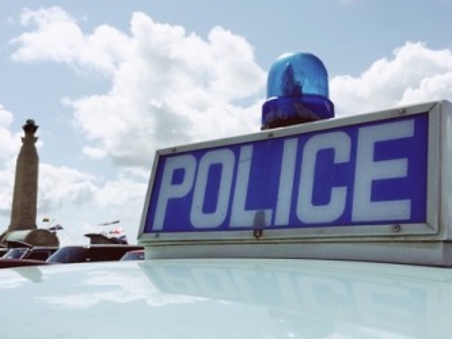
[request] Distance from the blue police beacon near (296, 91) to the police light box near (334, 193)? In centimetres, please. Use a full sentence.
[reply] The blue police beacon near (296, 91) lies at a distance from the police light box near (334, 193) of about 34.9 cm.
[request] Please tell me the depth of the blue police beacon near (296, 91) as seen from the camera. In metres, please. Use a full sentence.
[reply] The depth of the blue police beacon near (296, 91) is 1.850 m.
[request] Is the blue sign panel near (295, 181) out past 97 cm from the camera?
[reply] Yes
